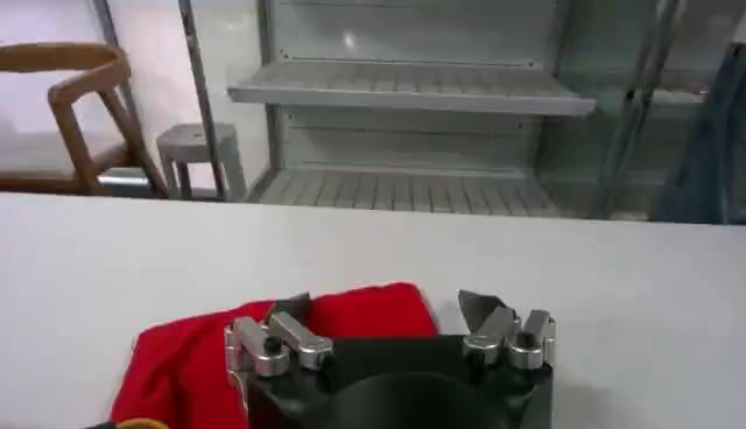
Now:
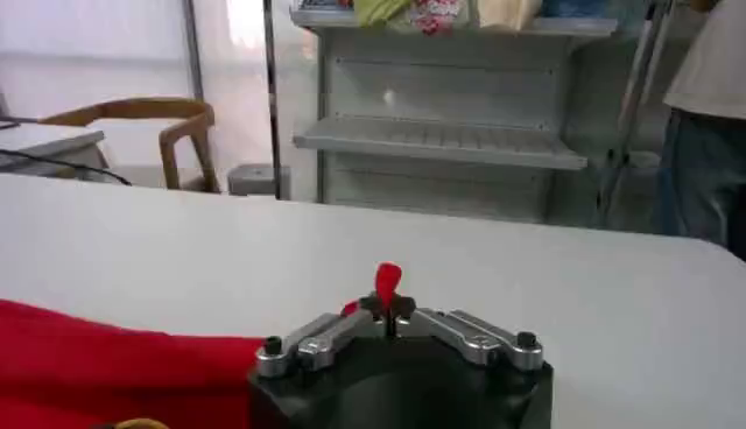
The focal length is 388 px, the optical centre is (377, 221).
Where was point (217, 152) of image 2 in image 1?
[141, 110]
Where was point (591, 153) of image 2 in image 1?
[598, 94]
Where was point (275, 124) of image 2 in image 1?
[200, 73]
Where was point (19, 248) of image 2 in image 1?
out of view
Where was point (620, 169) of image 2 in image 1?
[640, 113]
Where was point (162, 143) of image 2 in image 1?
[53, 104]
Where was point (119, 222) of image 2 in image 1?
out of view
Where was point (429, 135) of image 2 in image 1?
[401, 80]
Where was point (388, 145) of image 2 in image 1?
[352, 94]
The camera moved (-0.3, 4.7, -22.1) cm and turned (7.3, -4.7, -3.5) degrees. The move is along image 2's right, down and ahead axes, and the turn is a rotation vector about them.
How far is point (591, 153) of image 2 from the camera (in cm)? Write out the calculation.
Match in image 1: (598, 94)
Lens distortion: small
Corrected for the turn = (598, 94) rotated by (-7.3, 4.7, 3.5) degrees = (641, 156)
Parallax in x = 641 − 591 = 50 px
Pixels from centre = 641 − 377 = 264 px
Depth = (focal length × move right − pixels from centre × move ahead) ÷ parallax = (388 × (-0.3) − 264 × (-22.1)) ÷ 50 = (-116.4 − (-5834.4)) ÷ 50 = 5718 ÷ 50 = 114.4 cm
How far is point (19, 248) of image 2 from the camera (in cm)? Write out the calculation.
Match in image 1: out of view, so can't triangulate
Depth by eye ≈ 40.8 cm
